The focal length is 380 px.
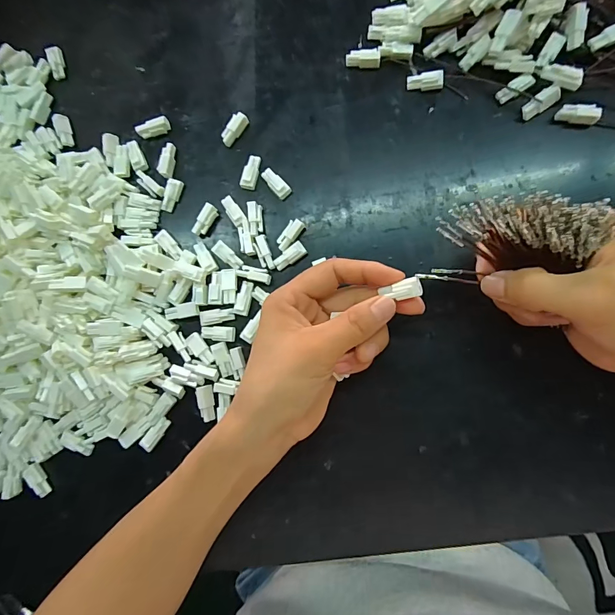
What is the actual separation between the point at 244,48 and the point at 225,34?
0.021m

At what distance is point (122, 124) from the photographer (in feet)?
0.985

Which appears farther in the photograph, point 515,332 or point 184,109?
point 184,109

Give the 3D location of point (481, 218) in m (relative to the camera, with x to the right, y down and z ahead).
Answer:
(0.088, -0.045, 0.192)

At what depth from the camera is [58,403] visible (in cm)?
28.0

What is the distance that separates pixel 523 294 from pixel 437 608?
0.709 ft

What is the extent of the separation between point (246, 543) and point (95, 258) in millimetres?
236

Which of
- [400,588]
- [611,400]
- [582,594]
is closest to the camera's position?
[611,400]

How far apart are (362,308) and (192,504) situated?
152mm

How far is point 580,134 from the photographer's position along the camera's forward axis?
10.38 inches

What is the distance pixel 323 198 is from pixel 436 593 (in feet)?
0.953

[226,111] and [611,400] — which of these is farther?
[226,111]

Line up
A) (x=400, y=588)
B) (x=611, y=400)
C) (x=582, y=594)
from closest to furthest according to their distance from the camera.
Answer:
(x=611, y=400), (x=400, y=588), (x=582, y=594)

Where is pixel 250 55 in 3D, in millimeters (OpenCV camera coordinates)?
(-45, -201, 296)

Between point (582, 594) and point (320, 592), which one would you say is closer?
point (320, 592)

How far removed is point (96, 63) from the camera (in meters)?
0.316

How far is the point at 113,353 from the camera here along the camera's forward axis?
27.3cm

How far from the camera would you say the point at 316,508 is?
27.4 cm

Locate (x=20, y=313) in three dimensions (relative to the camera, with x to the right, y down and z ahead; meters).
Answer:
(-0.210, 0.004, 0.277)

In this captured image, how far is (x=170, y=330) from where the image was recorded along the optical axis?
0.278 m

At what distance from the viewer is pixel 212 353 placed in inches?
10.89

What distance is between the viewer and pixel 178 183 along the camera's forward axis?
290 mm

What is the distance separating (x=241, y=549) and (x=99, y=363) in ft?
0.549
